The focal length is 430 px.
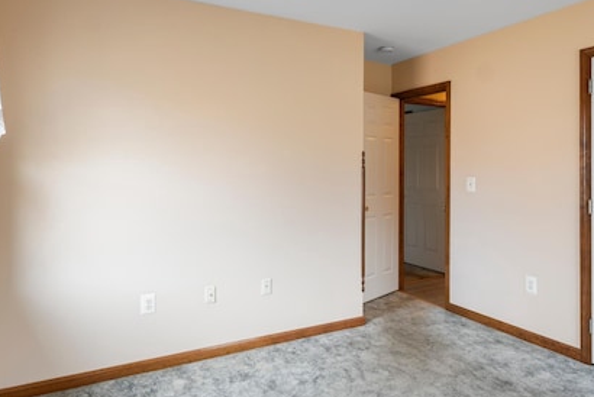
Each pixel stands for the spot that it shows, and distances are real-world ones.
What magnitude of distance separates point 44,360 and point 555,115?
3562mm

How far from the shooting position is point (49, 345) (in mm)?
2562

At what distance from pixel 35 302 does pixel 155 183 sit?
2.98ft

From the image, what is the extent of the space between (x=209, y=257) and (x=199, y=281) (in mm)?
171

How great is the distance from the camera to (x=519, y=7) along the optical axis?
110 inches

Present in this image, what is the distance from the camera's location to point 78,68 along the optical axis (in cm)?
252

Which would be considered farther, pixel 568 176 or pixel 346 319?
pixel 346 319

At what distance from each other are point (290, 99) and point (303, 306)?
1563 millimetres

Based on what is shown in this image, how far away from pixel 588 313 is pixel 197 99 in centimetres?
291

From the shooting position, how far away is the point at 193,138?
2.84m

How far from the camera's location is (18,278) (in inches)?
97.1

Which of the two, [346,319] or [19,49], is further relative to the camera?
[346,319]

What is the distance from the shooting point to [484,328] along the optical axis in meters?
3.42

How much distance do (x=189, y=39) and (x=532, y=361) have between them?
3.08 metres

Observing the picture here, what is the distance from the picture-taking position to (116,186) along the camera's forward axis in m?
2.66

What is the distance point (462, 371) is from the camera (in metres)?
2.70

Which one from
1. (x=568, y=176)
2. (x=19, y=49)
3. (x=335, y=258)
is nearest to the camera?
(x=19, y=49)

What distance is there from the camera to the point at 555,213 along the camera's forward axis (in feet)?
9.61

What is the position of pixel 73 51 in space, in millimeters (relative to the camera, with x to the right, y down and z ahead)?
(-1286, -855, 2495)

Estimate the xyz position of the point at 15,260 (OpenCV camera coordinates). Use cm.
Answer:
(-153, 33, 245)

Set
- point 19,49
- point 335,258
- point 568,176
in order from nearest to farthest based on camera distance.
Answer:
point 19,49
point 568,176
point 335,258

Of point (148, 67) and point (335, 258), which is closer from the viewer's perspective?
point (148, 67)

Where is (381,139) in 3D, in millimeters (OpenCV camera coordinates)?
(825, -575, 4081)
